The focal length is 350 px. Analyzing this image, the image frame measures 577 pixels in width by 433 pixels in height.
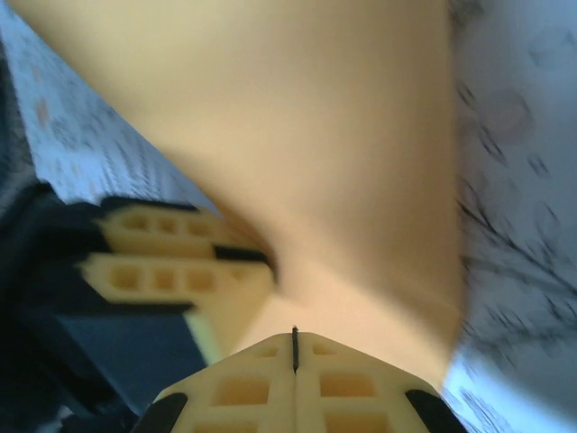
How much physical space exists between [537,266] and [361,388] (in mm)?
45

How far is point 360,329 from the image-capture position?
11.6cm

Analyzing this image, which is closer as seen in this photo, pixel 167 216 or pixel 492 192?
pixel 492 192

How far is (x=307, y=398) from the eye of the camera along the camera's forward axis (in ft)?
0.201

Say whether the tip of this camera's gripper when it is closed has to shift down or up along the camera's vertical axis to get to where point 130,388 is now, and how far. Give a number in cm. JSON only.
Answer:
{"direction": "down", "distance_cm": 2.3}

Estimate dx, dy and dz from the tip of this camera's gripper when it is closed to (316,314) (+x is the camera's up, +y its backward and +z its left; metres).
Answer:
(0.000, -0.036, -0.008)

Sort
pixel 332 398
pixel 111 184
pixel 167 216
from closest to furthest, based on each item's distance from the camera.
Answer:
pixel 332 398 < pixel 167 216 < pixel 111 184

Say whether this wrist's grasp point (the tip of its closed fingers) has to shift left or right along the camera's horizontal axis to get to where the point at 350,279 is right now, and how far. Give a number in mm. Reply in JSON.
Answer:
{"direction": "right", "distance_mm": 18}

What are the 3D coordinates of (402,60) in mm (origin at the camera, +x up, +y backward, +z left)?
(37, -84, -27)

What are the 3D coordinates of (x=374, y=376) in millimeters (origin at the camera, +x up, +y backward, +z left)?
(-31, -68, -16)

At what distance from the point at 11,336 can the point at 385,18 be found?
5.28 inches

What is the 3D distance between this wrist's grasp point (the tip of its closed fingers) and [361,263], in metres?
0.033

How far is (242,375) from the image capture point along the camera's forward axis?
0.071 m

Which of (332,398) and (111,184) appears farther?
(111,184)

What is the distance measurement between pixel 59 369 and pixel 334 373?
0.100 metres

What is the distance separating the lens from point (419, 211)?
90mm

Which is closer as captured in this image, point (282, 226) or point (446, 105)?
point (446, 105)

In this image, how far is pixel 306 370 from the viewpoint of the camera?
7.0cm

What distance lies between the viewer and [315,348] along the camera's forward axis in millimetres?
81

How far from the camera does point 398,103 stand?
0.088m

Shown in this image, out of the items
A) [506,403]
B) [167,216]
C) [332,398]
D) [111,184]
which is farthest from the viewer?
[111,184]

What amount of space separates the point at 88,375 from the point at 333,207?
10.1cm

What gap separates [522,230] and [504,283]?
0.044 feet

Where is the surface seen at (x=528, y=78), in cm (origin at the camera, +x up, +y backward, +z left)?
(2.7, -6.8, -4.6)

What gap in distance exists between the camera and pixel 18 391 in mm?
103

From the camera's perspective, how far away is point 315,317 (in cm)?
13.0

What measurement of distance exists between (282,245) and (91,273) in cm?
6.4
